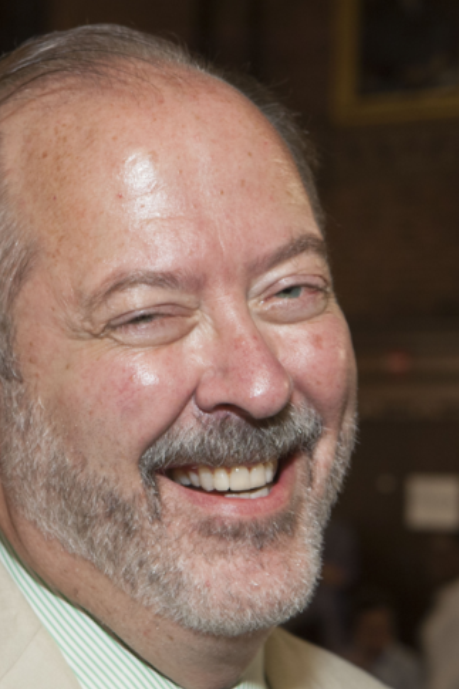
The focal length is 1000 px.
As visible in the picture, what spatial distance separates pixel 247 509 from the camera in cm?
115

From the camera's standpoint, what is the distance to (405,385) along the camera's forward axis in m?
6.20

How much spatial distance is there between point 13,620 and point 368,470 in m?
5.36

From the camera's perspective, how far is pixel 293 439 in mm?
1187

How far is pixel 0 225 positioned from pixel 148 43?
12.6 inches

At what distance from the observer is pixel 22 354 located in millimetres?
1147

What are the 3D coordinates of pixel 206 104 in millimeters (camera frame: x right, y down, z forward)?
(-27, -285, 1207)

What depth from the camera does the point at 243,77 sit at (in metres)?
1.46

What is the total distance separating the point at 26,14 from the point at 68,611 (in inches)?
278

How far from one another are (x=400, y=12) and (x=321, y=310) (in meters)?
5.52

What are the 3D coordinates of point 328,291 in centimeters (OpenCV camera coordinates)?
(12, -7, 126)

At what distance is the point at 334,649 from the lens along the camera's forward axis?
5.19 metres

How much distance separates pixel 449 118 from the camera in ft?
20.1

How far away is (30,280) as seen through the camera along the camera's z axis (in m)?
1.14

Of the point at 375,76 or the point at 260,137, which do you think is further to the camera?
the point at 375,76

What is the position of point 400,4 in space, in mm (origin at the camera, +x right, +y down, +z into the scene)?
(1050, -2090, 6303)

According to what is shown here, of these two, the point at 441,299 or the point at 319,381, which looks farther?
the point at 441,299

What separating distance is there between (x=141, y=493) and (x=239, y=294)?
25 centimetres

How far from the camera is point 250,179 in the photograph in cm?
118

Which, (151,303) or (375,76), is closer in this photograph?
(151,303)

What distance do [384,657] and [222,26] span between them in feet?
13.5
